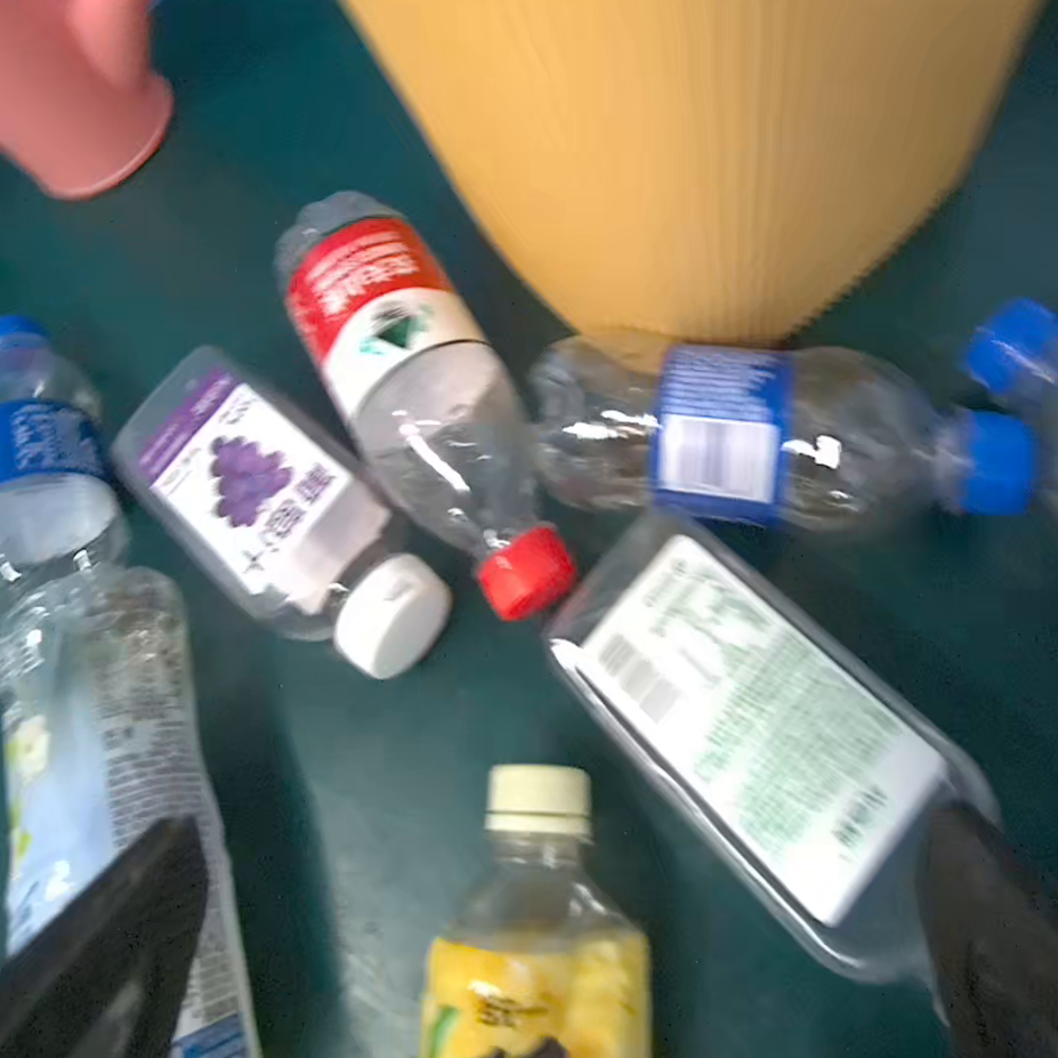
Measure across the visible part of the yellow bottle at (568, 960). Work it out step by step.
Real size ~ 6.1 cm
Edges: (429, 960), (648, 960)
Size in pixels = 648 - 429 = 219 px
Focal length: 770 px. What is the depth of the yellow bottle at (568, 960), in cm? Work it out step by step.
Distance = focal length * real size / size in pixels = 770 * 6.1 / 219 = 21.4 cm
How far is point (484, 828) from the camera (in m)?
0.268
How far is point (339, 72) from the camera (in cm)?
45.7
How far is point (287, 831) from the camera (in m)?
0.284
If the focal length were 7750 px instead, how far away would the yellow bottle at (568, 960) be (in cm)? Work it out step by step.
Distance = focal length * real size / size in pixels = 7750 * 6.1 / 219 = 215.9 cm
